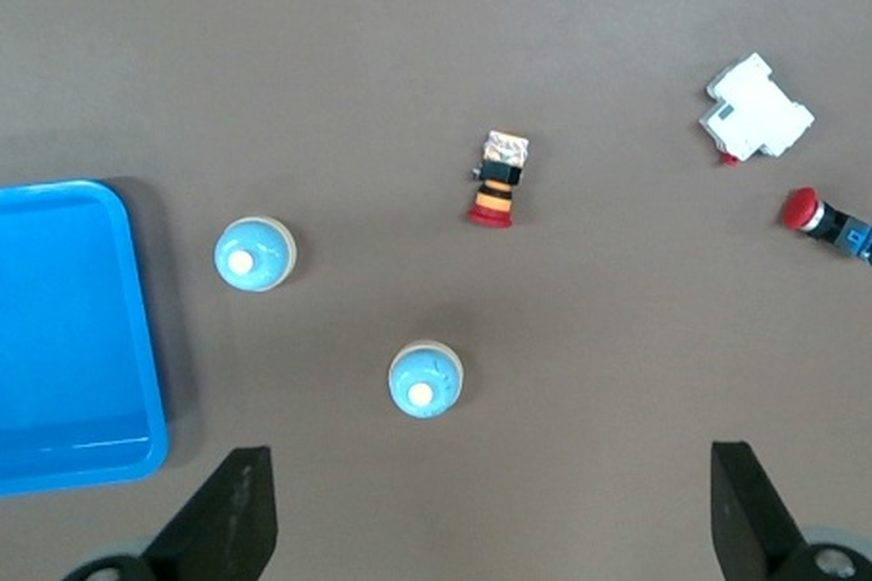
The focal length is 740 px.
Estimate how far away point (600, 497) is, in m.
0.670
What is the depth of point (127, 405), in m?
0.655
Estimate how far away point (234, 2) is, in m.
0.616
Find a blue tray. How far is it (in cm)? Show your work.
Position in the image: (41, 374)
Edges: (13, 189), (48, 490)
Size in the image = sqrt((48 - 13)^2 + (490 - 189)^2) = 303 px
Real size ≈ 26.4 cm
Distance from the camera = focal length * real size / size in the image = 740 * 26.4 / 303 = 64.5 cm
